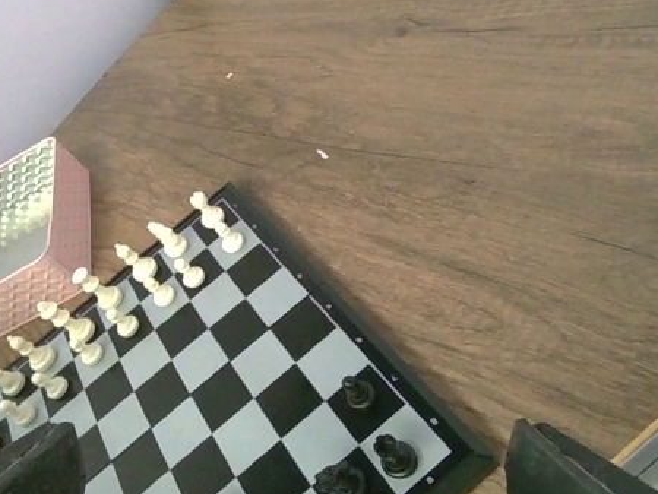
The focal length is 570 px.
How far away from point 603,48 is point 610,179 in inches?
4.58

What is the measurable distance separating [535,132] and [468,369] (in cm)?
17.0

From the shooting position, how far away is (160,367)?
1.199 feet

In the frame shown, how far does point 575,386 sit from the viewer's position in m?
0.285

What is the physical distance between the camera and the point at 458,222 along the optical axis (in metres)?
0.366

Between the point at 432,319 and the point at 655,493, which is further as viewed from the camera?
the point at 432,319

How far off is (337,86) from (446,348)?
265mm

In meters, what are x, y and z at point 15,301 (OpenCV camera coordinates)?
(-0.257, 0.045, 0.446)

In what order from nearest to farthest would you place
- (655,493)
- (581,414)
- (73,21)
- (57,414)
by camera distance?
(655,493)
(581,414)
(57,414)
(73,21)

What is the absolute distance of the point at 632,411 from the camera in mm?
270

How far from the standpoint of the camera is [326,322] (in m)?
0.339

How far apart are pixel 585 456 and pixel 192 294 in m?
0.337

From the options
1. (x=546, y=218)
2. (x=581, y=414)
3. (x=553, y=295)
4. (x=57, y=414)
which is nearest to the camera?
(x=581, y=414)

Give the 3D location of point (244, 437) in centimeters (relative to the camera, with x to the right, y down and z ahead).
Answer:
(-4.7, 10.7, 31.4)

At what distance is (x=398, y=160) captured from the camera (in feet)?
1.364

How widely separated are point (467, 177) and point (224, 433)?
0.731 ft

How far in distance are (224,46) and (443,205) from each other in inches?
13.97

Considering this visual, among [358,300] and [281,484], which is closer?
[281,484]

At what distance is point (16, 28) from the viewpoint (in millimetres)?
654

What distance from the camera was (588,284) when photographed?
1.025 feet

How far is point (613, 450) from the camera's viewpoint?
0.863 ft

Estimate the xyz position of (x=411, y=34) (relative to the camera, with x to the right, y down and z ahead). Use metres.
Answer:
(0.070, -0.182, 0.496)
